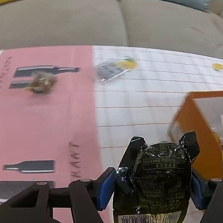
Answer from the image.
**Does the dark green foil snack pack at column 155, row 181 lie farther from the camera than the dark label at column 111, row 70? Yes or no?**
No

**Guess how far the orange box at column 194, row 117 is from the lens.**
Roughly 29.7 cm

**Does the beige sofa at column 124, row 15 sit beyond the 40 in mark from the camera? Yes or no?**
No

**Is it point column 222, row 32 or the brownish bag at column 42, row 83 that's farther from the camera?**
Point column 222, row 32

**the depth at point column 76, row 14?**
Roughly 71.4 cm

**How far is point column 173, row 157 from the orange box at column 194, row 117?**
Roughly 19.6 cm

